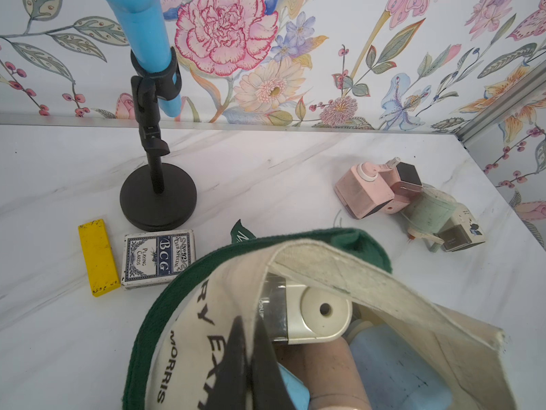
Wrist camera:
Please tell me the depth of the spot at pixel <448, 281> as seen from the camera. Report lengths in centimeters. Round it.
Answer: 45
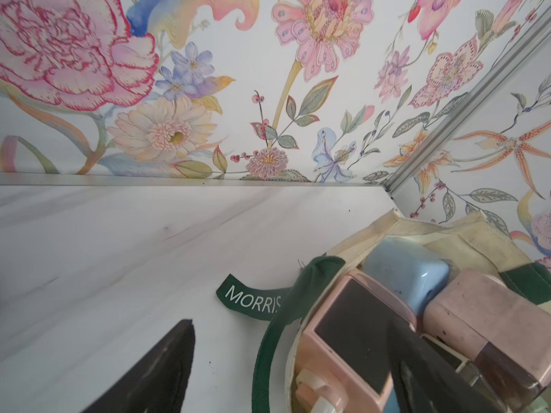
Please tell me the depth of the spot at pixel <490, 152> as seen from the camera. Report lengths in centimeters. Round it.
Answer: 52
